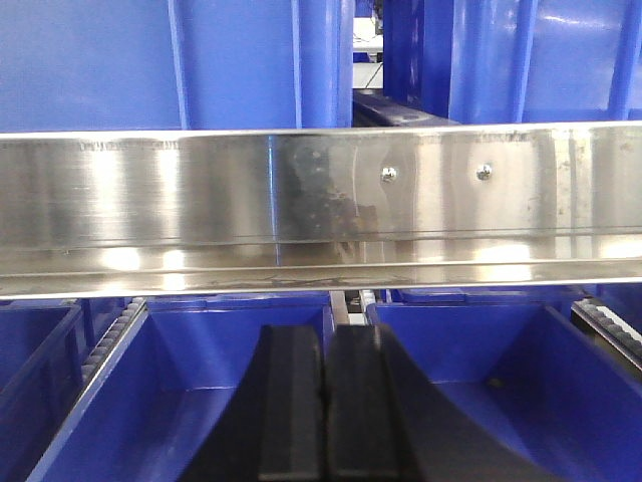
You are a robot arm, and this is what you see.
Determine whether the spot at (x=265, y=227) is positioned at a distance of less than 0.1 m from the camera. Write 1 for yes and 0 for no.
0
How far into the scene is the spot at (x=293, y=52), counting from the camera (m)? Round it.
Its depth is about 0.28 m.
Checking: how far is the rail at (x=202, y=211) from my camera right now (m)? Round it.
It's about 0.28 m away.
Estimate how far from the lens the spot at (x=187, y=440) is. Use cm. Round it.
Somewhere near 86 cm.
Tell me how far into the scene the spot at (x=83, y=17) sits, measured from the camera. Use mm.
Roughly 269 mm from the viewpoint.
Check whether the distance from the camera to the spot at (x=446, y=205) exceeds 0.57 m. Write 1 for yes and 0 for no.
0
